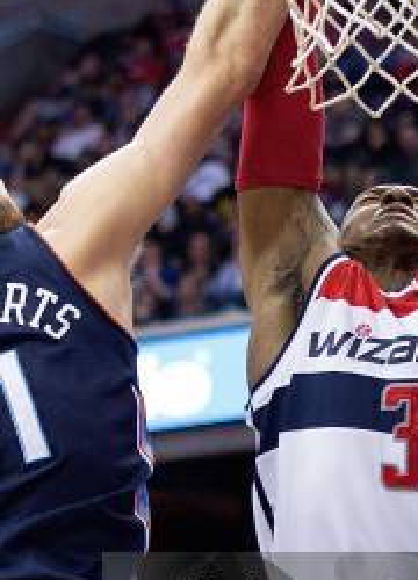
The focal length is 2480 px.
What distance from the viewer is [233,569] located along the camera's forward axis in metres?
5.56

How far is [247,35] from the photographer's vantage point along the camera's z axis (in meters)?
4.15

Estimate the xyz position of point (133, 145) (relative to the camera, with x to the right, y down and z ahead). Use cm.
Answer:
(-12, -23, 391)

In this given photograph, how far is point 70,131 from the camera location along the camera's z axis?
2068cm

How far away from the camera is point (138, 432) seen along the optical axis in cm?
378

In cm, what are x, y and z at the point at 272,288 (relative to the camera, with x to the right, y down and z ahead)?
(13, 0, 486)

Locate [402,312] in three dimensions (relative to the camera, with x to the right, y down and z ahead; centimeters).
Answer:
(37, 4, 470)

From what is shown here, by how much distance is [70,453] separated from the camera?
12.1 ft

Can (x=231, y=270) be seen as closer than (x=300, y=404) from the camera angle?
No

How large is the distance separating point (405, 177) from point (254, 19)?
13033mm

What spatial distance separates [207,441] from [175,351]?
74cm

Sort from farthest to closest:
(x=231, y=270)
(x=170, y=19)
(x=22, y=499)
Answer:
(x=170, y=19) → (x=231, y=270) → (x=22, y=499)

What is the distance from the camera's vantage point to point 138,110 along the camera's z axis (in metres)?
20.3

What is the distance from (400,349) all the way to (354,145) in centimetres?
1333

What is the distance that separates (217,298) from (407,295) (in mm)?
12469

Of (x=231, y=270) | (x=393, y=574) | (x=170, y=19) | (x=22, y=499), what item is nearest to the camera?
(x=22, y=499)

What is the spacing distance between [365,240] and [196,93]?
0.98m

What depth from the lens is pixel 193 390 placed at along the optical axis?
17.0 metres

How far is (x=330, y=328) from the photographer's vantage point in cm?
471

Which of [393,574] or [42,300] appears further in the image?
[393,574]

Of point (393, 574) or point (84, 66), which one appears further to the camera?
point (84, 66)

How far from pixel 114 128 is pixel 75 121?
527 millimetres

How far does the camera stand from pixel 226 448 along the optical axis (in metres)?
17.3
